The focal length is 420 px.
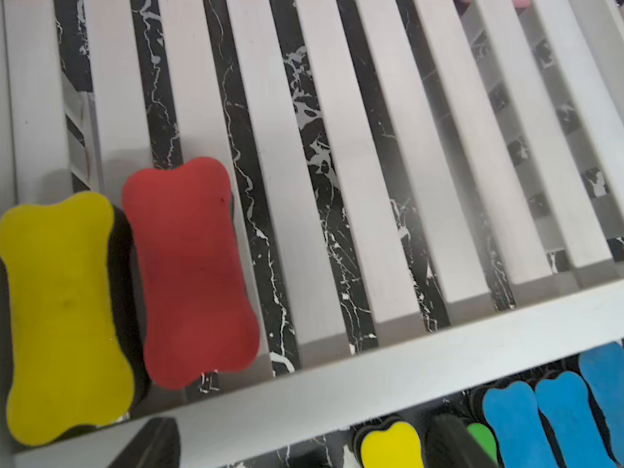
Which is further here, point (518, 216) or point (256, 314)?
point (518, 216)

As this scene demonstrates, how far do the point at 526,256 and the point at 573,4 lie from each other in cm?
11.8

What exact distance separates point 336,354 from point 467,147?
102 millimetres

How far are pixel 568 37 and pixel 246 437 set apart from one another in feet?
0.692

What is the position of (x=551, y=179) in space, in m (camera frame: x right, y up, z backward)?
(0.106, 0.023, -0.185)

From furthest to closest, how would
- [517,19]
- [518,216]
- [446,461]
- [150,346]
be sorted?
[517,19] > [518,216] > [150,346] > [446,461]

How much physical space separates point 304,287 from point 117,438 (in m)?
0.077

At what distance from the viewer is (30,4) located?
6.87 inches

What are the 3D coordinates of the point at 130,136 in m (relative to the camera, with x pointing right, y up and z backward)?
(-0.074, 0.037, -0.166)

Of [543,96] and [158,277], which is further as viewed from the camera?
[543,96]

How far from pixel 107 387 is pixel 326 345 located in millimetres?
74

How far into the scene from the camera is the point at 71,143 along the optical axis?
0.556ft

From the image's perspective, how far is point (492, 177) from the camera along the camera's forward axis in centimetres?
18.1

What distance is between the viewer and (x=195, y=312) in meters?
0.138

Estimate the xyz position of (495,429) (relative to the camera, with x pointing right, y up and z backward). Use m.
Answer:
(0.117, -0.116, -0.277)

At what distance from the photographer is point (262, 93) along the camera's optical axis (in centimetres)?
17.7

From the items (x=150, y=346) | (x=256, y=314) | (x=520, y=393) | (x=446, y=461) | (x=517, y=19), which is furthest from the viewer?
(x=520, y=393)

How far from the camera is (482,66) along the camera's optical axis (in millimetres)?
204

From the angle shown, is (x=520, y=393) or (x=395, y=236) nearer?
(x=395, y=236)

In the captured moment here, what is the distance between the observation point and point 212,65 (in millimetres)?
176

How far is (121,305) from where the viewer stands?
0.142 meters

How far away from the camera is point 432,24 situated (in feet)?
0.637

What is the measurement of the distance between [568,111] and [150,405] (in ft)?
0.696
